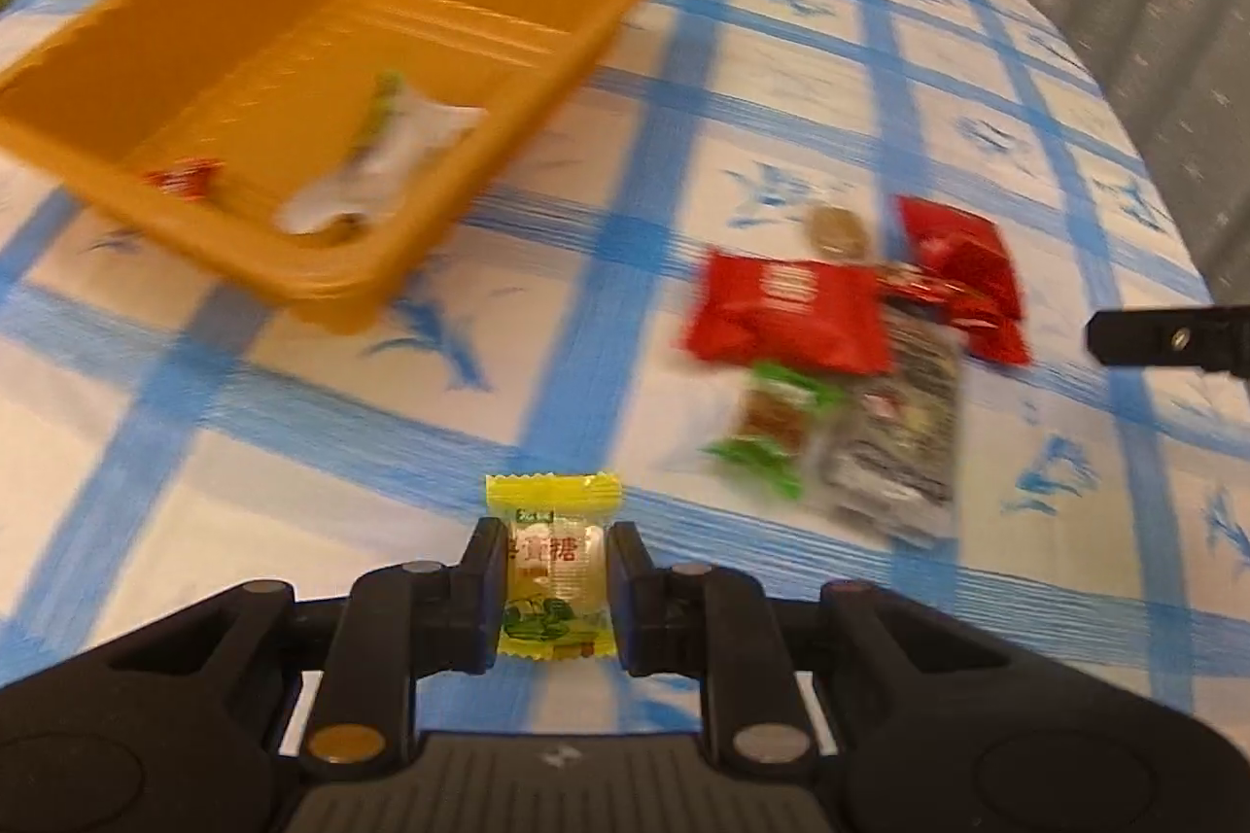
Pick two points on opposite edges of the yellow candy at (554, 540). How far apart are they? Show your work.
Physical size ≈ 4.1 cm
Edges: (553, 473), (556, 660)
Size in the image = sqrt((556 - 553)^2 + (660 - 473)^2) = 187 px
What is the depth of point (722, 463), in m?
0.213
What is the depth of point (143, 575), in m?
0.172
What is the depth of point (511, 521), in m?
0.152
